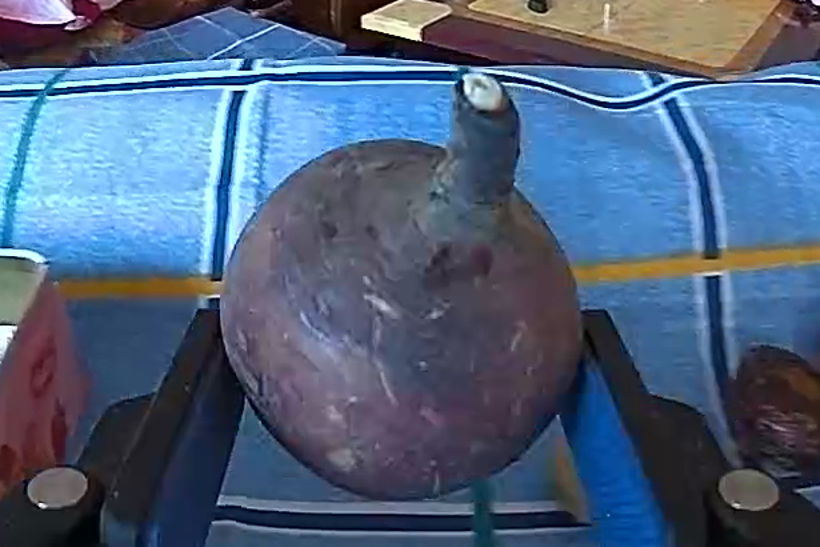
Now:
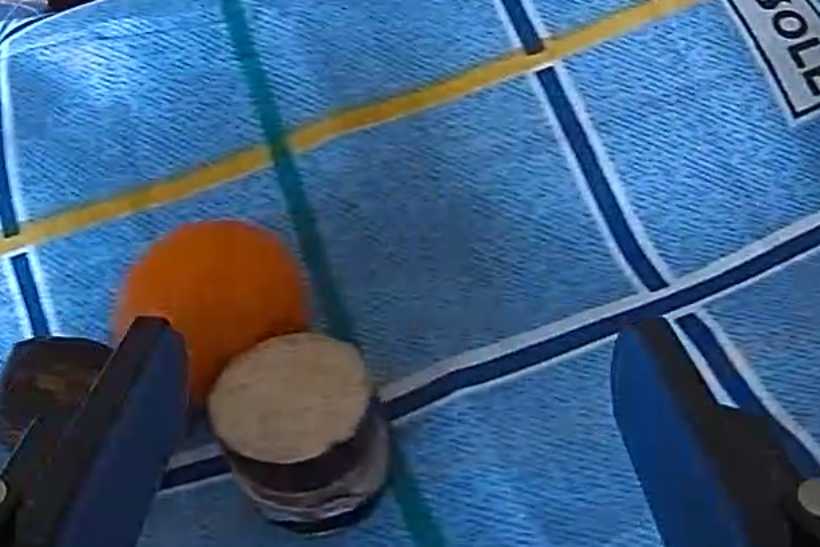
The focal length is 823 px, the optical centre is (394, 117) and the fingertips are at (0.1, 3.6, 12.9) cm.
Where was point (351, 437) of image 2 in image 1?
out of view
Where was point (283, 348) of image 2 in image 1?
out of view
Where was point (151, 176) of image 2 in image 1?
out of view
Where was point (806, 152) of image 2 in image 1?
out of view
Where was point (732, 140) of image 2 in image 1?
out of view
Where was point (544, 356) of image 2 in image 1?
out of view
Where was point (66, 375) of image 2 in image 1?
[800, 378]
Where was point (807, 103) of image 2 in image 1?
out of view
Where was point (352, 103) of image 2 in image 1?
out of view
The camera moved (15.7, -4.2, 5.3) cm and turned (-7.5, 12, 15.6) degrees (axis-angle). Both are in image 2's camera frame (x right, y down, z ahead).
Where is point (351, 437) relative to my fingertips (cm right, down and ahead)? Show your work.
Match in image 1: out of view, so can't triangulate
Depth by eye ≈ 14.7 cm
Right of the camera ≈ -0.8 cm
Down from the camera ≈ 6.0 cm
Offset = (right, down, depth) − fingertips = (-0.8, 6.0, 14.7) − (0.1, 3.6, 12.9) = (-0.9, 2.4, 1.8) cm
Between the fingers? no
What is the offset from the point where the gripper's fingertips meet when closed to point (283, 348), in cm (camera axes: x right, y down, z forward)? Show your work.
Match in image 1: out of view, so can't triangulate
Depth by eye ≈ 16.5 cm
Right of the camera ≈ -2.3 cm
Down from the camera ≈ 4.8 cm
Offset = (right, down, depth) − fingertips = (-2.3, 4.8, 16.5) − (0.1, 3.6, 12.9) = (-2.4, 1.2, 3.6) cm
Between the fingers? no
